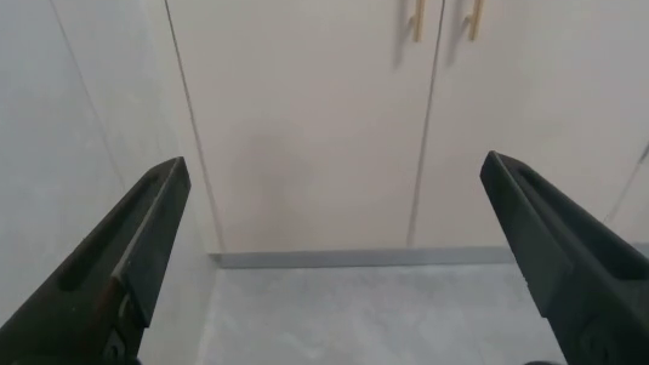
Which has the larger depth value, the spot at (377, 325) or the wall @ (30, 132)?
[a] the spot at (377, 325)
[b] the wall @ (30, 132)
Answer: [a]
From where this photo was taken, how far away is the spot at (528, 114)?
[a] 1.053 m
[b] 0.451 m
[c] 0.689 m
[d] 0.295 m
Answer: [c]
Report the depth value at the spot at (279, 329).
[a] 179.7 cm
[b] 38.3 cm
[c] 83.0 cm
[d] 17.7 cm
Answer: [c]
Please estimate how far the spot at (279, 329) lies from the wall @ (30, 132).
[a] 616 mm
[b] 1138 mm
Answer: [a]
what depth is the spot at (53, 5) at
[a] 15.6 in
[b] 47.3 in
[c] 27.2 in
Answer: [a]
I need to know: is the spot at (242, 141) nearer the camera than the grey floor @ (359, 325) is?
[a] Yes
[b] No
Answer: [a]
